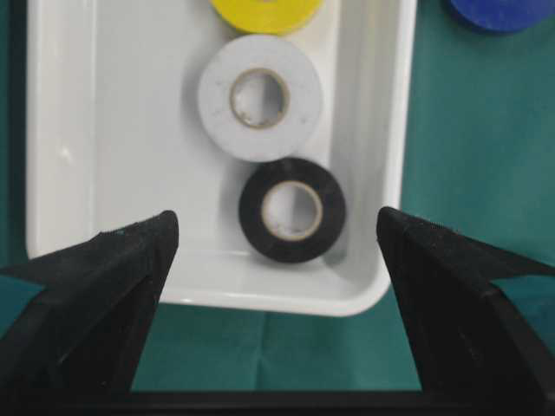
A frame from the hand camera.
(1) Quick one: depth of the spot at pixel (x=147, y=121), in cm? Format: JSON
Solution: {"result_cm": 36}
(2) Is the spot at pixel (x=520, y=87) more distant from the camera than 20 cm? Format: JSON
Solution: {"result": true}
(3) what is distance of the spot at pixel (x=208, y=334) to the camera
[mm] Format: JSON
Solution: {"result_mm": 380}
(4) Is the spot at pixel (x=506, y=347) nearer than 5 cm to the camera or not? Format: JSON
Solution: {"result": false}
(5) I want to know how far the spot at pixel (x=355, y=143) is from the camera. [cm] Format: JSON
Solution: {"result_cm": 35}
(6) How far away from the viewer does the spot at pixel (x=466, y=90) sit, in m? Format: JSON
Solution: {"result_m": 0.35}
